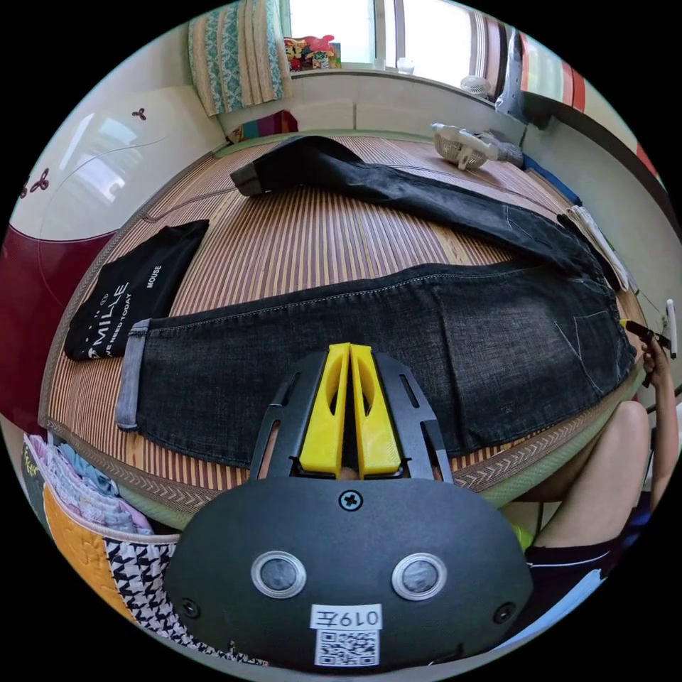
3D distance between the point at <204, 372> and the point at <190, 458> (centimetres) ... 10.9
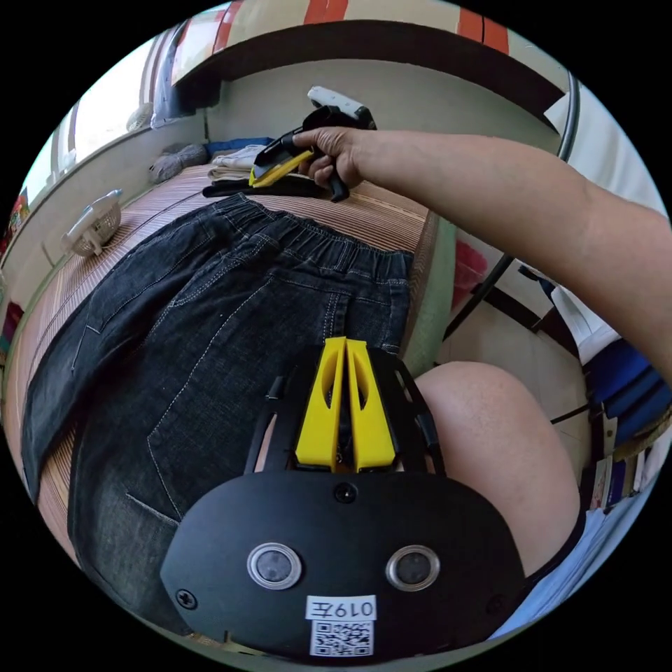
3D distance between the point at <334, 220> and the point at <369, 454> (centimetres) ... 45.1
